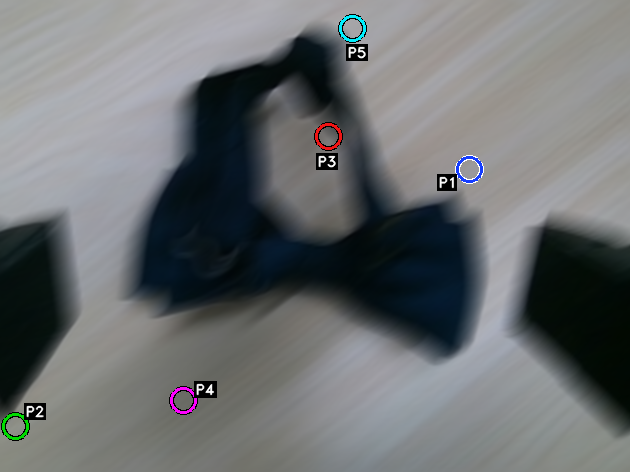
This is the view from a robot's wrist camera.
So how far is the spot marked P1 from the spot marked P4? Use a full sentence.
The segment joining the spot marked P1 and the spot marked P4 has a length of 135 mm.
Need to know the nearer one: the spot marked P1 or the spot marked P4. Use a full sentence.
Of the spot marked P1 and the spot marked P4, the one in front from the camera's view is the spot marked P4.
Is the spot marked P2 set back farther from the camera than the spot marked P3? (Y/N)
N.
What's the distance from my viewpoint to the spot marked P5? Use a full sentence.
From where the picture was taken, the spot marked P5 is about 187 mm away.
